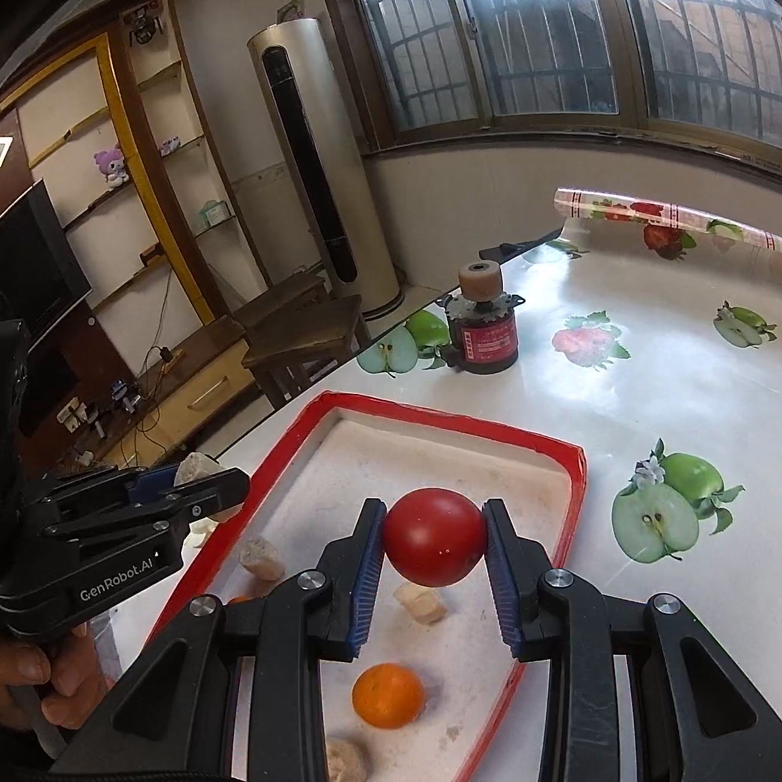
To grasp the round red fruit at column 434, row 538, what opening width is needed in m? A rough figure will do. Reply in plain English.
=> That'd be about 0.03 meters.
